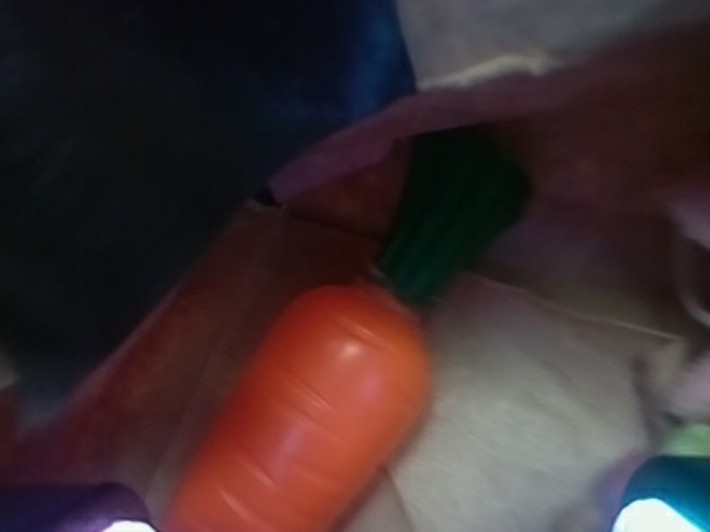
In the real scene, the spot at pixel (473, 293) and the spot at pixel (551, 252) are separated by 1.8 cm, point to point.
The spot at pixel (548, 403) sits 11.3 cm from the camera.
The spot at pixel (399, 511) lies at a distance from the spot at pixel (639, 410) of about 5.1 cm.
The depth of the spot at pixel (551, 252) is 12.1 cm.
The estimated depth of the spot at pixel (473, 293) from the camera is 12.5 cm.
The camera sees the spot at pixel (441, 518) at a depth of 10.9 cm.
